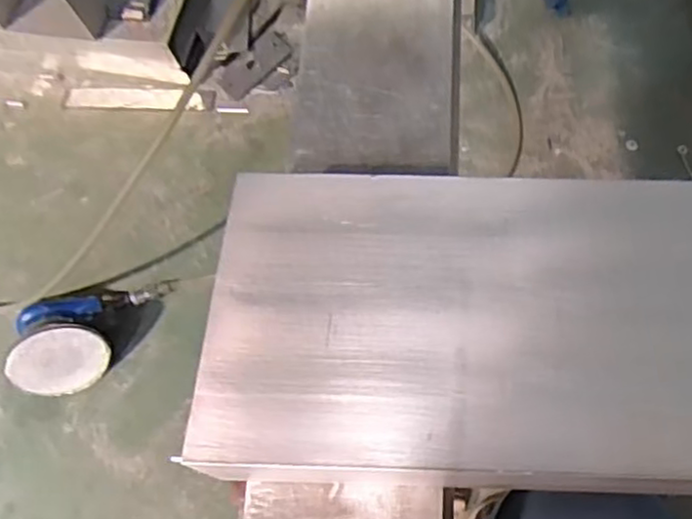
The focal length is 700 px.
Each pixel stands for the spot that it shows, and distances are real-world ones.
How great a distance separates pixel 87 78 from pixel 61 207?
9.59 inches

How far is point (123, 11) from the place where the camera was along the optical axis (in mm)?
1165

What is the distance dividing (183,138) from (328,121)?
0.749m

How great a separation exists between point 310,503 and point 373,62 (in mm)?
279

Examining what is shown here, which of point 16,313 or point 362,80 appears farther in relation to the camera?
point 16,313

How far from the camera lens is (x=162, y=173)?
112.8cm

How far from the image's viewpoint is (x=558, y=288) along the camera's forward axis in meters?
0.323

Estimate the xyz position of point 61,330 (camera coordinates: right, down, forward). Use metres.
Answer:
(-0.342, 0.092, 0.954)

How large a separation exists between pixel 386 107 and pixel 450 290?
0.540 feet

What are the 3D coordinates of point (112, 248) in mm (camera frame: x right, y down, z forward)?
(-321, -13, 1091)

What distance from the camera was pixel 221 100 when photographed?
1.186 m

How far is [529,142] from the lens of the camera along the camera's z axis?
1050 millimetres

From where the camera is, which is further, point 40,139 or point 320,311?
point 40,139

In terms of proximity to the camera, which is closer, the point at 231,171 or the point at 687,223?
the point at 687,223

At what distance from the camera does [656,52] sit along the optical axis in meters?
1.087

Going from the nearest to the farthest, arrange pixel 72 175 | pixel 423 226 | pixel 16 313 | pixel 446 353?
1. pixel 446 353
2. pixel 423 226
3. pixel 16 313
4. pixel 72 175

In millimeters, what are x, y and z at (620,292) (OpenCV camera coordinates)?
(132, 15, 318)

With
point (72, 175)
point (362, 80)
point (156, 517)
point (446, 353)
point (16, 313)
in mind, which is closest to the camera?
point (446, 353)

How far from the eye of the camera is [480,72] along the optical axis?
1.107 metres

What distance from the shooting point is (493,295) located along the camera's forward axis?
326 millimetres

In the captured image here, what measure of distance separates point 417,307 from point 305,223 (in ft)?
0.245

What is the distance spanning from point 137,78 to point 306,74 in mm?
819

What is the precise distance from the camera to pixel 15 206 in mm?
1173
